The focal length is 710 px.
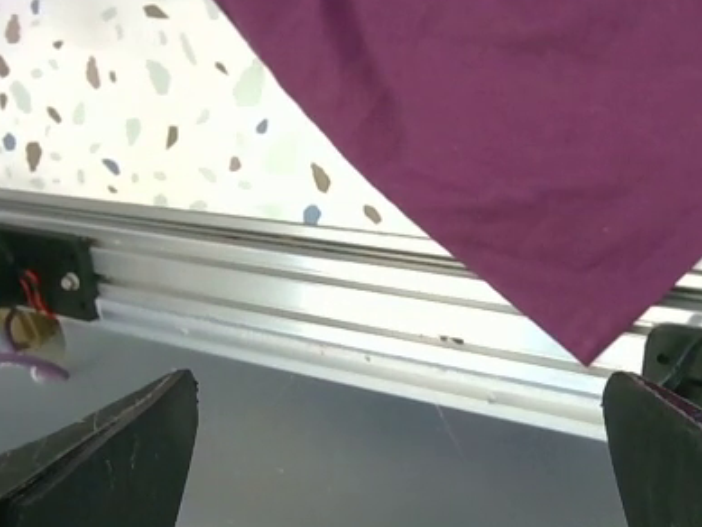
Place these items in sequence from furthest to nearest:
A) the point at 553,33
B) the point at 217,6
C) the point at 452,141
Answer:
the point at 217,6 → the point at 452,141 → the point at 553,33

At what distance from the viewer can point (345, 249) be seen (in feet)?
1.442

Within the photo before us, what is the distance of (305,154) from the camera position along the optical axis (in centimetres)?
43.0

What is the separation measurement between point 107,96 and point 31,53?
2.78 inches

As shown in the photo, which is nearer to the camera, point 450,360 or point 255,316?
point 450,360

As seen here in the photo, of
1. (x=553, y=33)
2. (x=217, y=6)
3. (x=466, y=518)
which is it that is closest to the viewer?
(x=553, y=33)

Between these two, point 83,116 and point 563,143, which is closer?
point 563,143

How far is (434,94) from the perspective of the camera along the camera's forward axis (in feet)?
1.229

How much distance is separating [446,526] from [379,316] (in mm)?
158

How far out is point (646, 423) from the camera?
0.392ft

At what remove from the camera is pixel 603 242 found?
0.354m

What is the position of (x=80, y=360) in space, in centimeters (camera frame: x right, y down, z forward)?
(-23.0, 8.3, 62.0)

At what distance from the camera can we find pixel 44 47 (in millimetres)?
508

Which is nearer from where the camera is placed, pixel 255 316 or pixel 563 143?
pixel 563 143

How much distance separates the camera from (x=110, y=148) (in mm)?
510

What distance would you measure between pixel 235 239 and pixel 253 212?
0.027 metres

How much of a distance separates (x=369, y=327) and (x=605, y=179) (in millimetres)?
176

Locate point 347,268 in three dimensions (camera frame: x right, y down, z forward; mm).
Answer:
(-2, 3, 442)

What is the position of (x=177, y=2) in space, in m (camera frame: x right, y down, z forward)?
(-0.102, -0.155, 0.438)

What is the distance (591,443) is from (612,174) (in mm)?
159

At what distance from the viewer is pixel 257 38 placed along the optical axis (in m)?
0.418

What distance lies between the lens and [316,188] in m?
0.434

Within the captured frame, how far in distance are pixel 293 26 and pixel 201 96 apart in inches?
3.31
